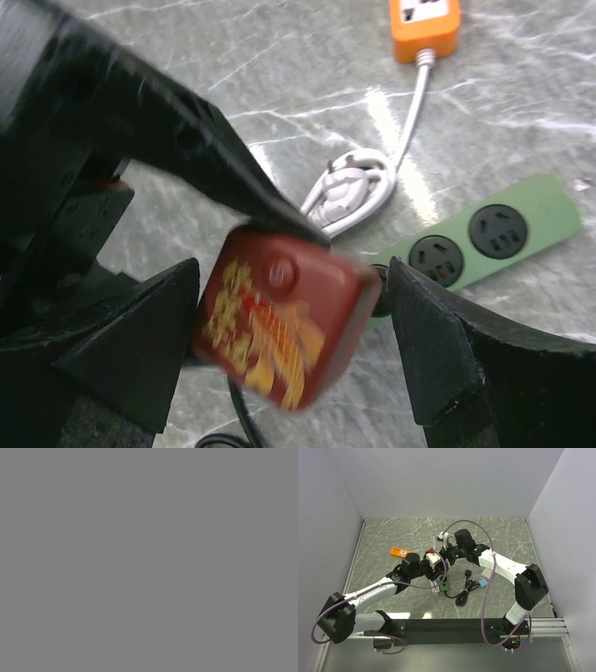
What is the lateral distance, with direction, from the gripper tips to the green power strip at (494, 234)?
right by 13.0 cm
How far must the end effector move forward until its tips are level with the green power strip at (494, 234)?
6.8 cm
Need the left-right offset of the block at (281, 327) wrt the fingertips.
left by 0.3 cm
